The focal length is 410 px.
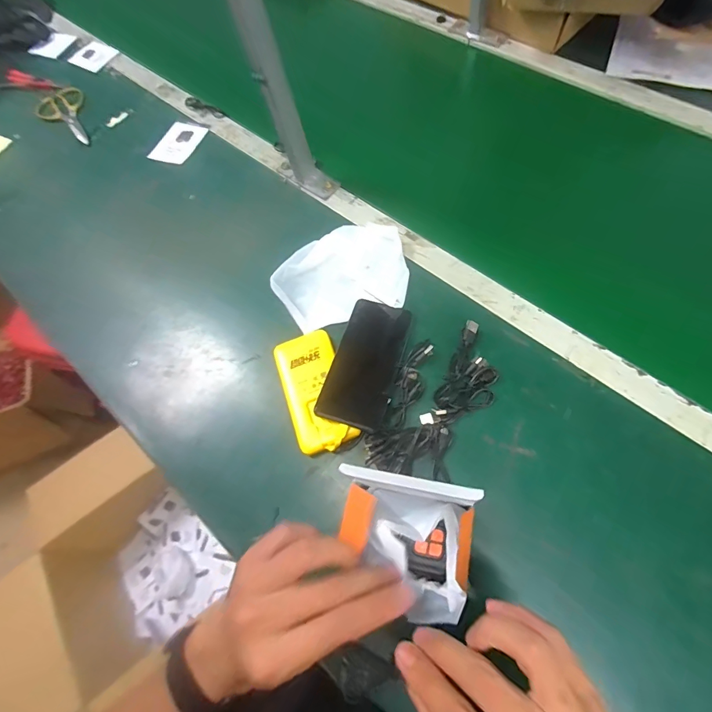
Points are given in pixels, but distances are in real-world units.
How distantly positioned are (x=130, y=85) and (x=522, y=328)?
79.3 cm

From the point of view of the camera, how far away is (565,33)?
2.034 ft

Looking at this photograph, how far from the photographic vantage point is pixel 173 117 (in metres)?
0.692

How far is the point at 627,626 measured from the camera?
349mm

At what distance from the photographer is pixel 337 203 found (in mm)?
586

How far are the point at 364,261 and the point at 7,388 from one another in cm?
129.1

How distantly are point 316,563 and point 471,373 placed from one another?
0.889ft

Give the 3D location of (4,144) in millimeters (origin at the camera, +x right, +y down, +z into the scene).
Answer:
(-595, -363, 726)

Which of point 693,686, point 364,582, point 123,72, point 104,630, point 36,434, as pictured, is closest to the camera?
point 364,582

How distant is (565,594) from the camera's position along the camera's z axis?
375 mm

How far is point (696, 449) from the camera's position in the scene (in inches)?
15.31

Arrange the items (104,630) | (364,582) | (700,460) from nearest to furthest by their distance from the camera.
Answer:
1. (364,582)
2. (700,460)
3. (104,630)

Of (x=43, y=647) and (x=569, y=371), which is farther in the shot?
(x=43, y=647)

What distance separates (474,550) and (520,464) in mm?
97

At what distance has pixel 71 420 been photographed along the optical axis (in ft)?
3.927

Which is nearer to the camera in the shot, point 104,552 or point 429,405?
point 429,405

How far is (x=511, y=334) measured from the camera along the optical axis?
1.548 ft

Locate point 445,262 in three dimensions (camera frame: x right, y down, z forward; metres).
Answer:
(0.121, -0.125, 0.528)

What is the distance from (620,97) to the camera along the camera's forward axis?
58.8 centimetres

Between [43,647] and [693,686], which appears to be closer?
[693,686]

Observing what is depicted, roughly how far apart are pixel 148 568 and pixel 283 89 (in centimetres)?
111.0

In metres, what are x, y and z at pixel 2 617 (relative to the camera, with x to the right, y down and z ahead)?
(-0.996, 0.742, 1.274)

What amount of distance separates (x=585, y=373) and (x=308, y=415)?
1.019 ft
